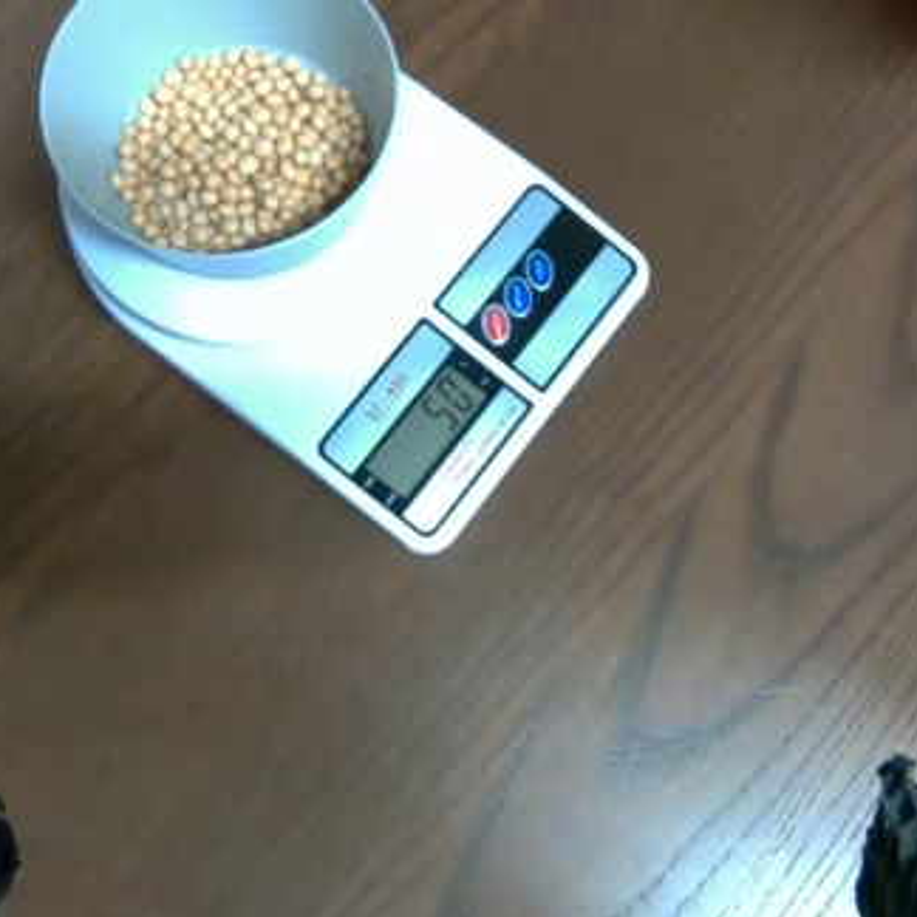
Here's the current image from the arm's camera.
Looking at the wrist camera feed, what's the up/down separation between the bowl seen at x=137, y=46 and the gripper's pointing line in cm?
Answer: In the end effector's frame, the bowl seen at x=137, y=46's up/down displacement from the approach line is 7.7 cm up.
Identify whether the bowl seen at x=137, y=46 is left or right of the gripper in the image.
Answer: For alignment with the bowl seen at x=137, y=46, the direction of travel is left.
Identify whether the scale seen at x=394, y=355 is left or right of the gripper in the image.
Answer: Compared with the jaws, the scale seen at x=394, y=355 is off to the left.
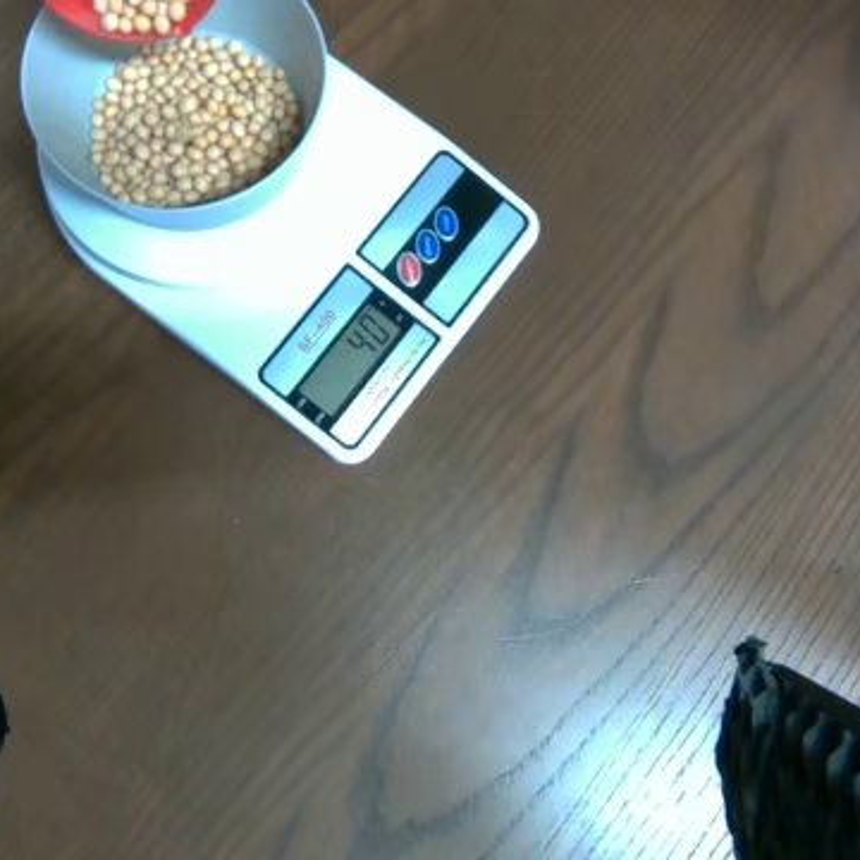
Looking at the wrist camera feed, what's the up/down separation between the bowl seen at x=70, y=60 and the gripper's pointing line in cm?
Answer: In the end effector's frame, the bowl seen at x=70, y=60's up/down displacement from the approach line is 6.9 cm up.
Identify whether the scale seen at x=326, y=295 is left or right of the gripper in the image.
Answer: For alignment with the scale seen at x=326, y=295, the direction of travel is left.
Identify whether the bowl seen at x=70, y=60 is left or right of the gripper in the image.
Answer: Compared with the jaws, the bowl seen at x=70, y=60 is off to the left.
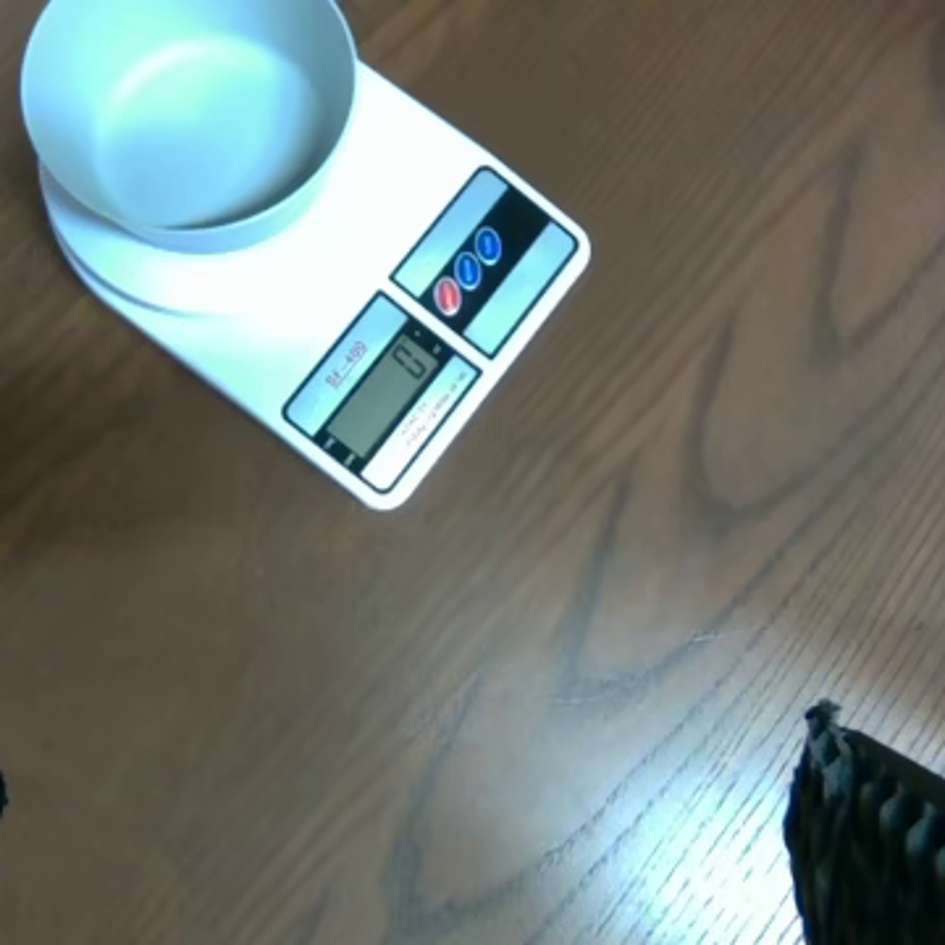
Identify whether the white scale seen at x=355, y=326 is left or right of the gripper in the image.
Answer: For alignment with the white scale seen at x=355, y=326, the direction of travel is left.
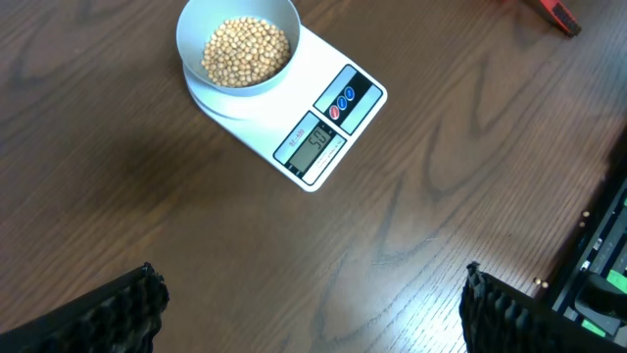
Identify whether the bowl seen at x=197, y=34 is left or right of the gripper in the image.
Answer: For alignment with the bowl seen at x=197, y=34, the direction of travel is left.
